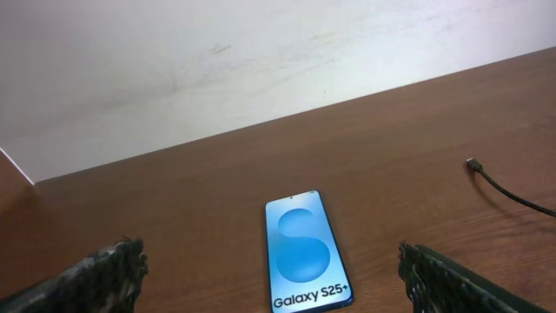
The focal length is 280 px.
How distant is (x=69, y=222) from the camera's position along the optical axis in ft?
1.560

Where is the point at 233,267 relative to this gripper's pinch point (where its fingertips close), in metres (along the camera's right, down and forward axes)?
(-0.049, 0.088, 0.217)

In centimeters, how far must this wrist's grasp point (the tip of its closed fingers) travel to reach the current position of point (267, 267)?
22.2

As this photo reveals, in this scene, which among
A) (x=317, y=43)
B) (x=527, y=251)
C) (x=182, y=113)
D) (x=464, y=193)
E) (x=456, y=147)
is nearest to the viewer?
(x=527, y=251)

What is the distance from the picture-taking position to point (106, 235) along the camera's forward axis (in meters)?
0.418

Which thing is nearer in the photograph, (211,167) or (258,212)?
(258,212)

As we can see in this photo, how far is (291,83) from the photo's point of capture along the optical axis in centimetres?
59.8

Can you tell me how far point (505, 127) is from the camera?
406 mm

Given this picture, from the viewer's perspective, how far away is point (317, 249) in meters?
0.296

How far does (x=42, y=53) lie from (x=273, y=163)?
0.496 metres

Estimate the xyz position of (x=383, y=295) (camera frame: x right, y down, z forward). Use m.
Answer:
(0.092, 0.121, 0.246)

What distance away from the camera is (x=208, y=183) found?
1.548 ft

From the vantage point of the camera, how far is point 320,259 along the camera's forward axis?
0.285 meters

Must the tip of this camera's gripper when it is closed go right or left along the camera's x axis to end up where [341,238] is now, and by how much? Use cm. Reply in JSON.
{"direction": "right", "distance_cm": 7.1}

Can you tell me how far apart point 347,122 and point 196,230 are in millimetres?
333

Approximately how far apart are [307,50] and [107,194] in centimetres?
47.6

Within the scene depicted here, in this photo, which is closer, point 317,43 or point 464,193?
point 464,193

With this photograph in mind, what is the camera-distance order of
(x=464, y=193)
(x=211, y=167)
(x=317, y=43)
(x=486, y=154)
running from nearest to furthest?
1. (x=464, y=193)
2. (x=486, y=154)
3. (x=211, y=167)
4. (x=317, y=43)

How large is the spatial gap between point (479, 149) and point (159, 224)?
1.509 ft

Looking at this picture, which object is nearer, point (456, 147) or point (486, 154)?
point (486, 154)

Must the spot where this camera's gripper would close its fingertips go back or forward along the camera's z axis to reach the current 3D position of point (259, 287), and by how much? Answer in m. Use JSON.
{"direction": "forward", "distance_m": 0.187}

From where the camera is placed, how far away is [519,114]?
0.424m

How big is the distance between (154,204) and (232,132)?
23.8 centimetres

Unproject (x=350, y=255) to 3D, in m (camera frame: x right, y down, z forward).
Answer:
(0.074, 0.101, 0.289)

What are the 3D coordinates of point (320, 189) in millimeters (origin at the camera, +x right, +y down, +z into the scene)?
(57, 45, 389)

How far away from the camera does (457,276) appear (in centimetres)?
7.3

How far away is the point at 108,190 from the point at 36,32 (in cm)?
32.0
